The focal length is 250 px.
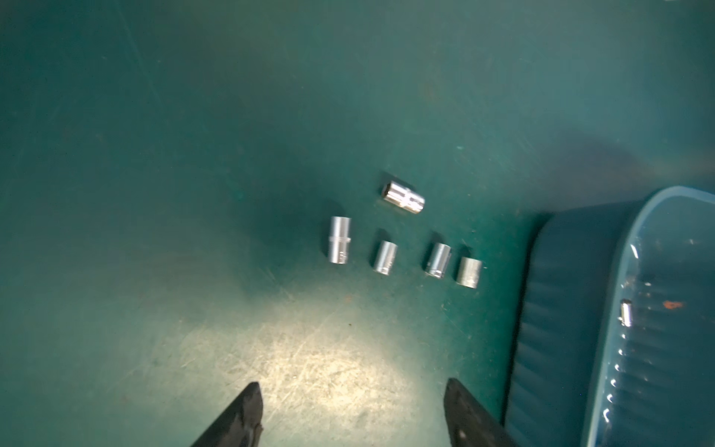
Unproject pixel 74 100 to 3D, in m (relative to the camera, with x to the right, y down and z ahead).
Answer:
(-0.124, -0.054, 0.110)

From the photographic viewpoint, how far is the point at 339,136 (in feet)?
0.483

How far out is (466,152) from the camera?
17.5 centimetres

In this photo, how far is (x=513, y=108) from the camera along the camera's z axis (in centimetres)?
18.5

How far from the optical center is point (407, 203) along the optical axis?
15.8cm

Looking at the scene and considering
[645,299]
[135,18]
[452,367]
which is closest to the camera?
[135,18]

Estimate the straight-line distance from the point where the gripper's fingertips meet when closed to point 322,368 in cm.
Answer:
7.1

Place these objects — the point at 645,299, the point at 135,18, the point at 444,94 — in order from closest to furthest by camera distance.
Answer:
the point at 135,18
the point at 444,94
the point at 645,299

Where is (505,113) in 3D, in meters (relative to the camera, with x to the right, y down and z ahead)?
(0.111, -0.081, 0.183)

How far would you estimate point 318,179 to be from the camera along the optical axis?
5.74 inches

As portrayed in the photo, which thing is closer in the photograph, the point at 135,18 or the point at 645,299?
the point at 135,18

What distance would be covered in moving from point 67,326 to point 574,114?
352 millimetres

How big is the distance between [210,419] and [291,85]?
0.587 feet

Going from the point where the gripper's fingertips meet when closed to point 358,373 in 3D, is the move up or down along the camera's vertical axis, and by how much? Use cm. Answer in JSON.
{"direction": "down", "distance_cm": 3.7}

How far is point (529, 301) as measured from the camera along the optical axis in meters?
0.192

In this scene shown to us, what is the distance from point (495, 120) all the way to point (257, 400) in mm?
210

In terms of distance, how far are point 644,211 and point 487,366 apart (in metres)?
0.139

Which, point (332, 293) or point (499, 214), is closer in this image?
point (332, 293)

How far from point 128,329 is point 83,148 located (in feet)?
0.270

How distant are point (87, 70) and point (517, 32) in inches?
10.03

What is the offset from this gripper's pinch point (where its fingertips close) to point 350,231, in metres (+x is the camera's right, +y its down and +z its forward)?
(-0.002, -0.050, 0.059)

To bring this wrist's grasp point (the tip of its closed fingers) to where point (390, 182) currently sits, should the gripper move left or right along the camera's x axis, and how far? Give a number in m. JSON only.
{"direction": "right", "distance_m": 0.022}

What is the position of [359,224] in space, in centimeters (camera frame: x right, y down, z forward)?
(0.3, -0.4, 15.6)

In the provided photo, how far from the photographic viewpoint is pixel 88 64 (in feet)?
0.363

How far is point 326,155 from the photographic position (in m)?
0.146

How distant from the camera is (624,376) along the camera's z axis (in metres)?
0.247

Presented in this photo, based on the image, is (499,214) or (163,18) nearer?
(163,18)
